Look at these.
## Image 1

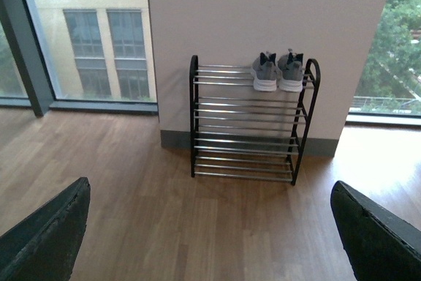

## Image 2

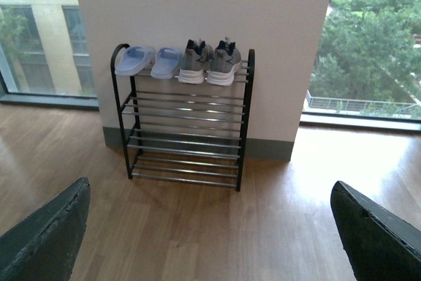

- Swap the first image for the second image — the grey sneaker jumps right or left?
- Left.
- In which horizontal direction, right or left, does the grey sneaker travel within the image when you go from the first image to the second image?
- Left.
